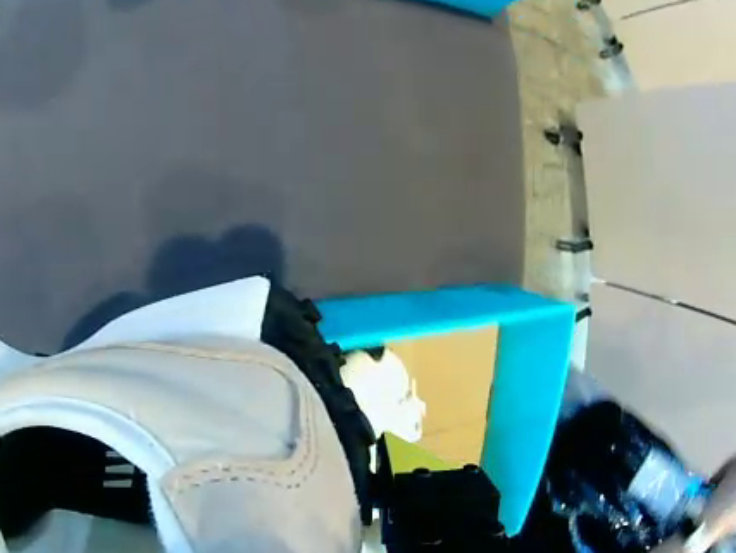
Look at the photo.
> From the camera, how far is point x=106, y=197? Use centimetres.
From where the picture was taken, point x=106, y=197 is about 31.4 centimetres away.
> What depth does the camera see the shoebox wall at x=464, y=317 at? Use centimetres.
The range from the camera to the shoebox wall at x=464, y=317 is 32.7 centimetres.
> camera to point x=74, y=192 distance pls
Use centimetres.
The camera sees point x=74, y=192 at a depth of 29.9 centimetres.
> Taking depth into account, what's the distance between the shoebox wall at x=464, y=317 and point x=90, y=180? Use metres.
The actual distance between the shoebox wall at x=464, y=317 and point x=90, y=180 is close to 0.420 metres.
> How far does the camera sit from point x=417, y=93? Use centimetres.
Point x=417, y=93 lies at roughly 40.7 centimetres from the camera.
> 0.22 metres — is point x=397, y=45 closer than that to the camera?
No
